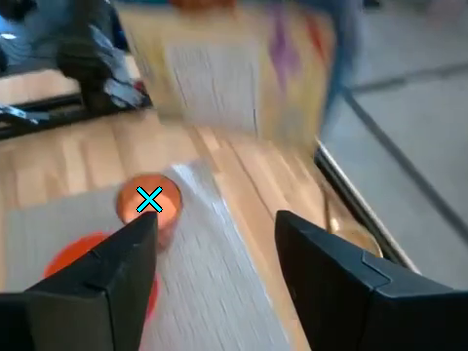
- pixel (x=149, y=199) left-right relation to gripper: Left
